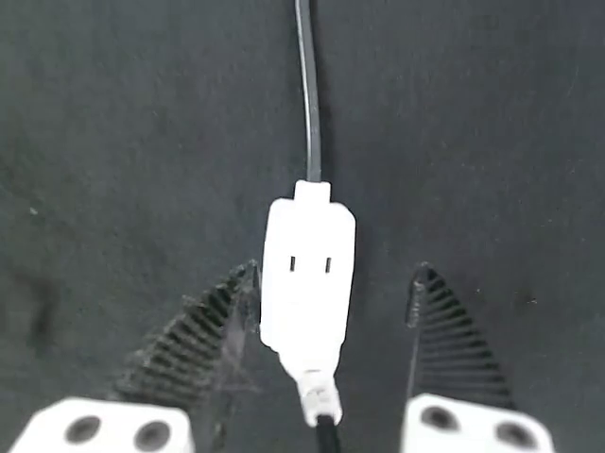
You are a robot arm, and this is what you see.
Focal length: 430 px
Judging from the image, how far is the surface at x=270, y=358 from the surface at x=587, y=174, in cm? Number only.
14.7
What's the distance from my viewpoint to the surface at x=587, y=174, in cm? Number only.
17.3
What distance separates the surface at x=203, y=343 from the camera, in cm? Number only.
9.5
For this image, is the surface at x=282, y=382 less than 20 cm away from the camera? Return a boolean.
True
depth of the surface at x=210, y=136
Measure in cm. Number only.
15.0
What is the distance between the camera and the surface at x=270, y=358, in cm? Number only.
16.9
